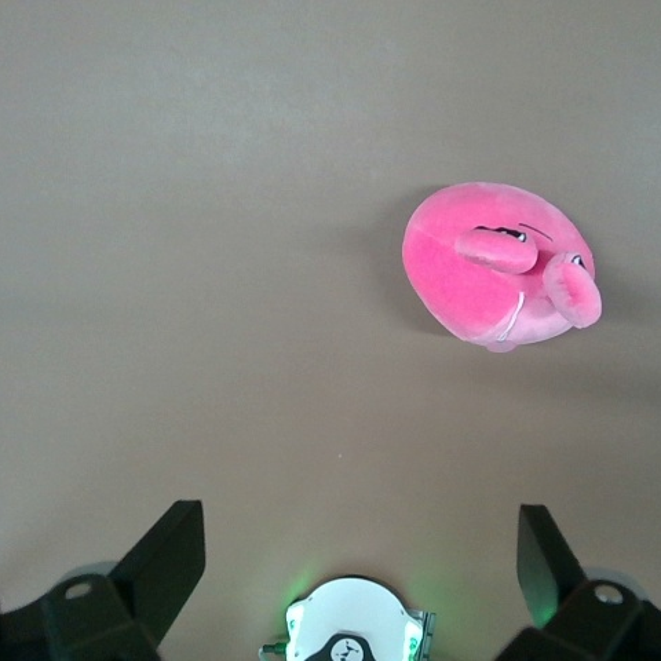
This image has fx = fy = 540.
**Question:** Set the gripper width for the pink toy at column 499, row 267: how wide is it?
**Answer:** Approximately 16.1cm

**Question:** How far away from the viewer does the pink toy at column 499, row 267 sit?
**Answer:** Approximately 41.2cm

